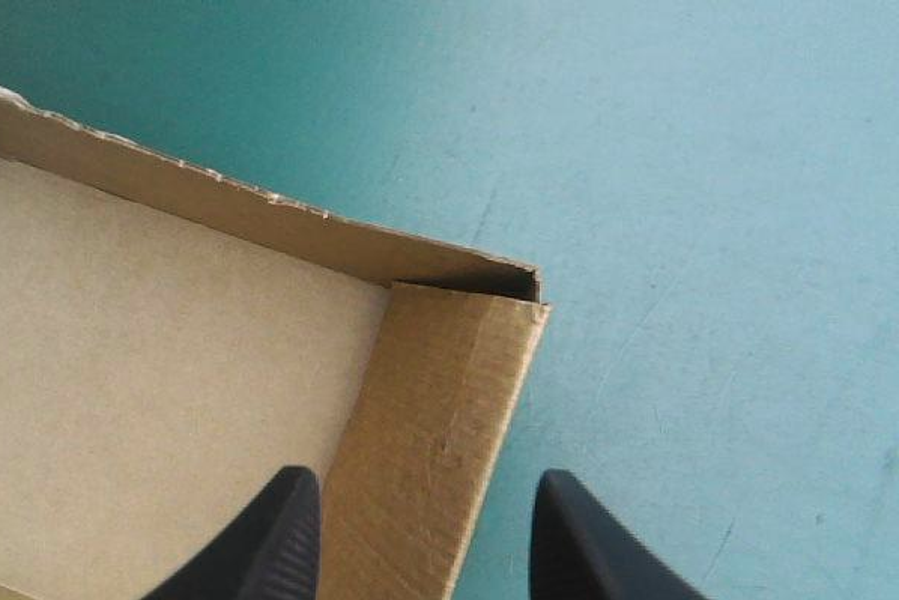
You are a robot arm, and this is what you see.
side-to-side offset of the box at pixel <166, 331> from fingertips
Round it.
left 0.11 metres
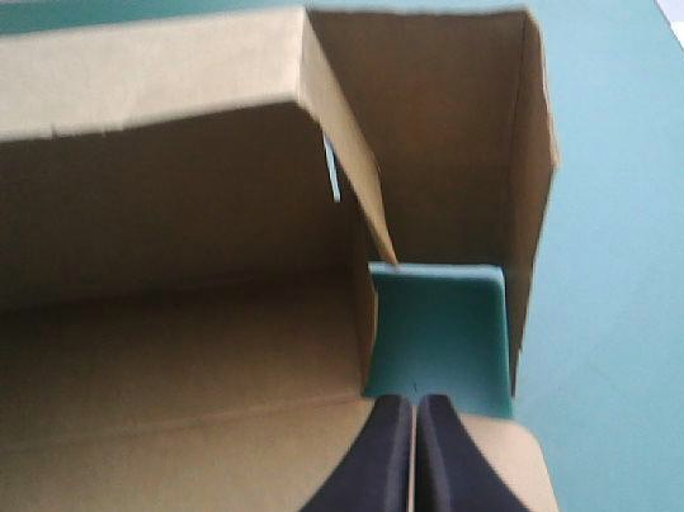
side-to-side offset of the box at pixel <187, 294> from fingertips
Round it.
left 0.15 metres
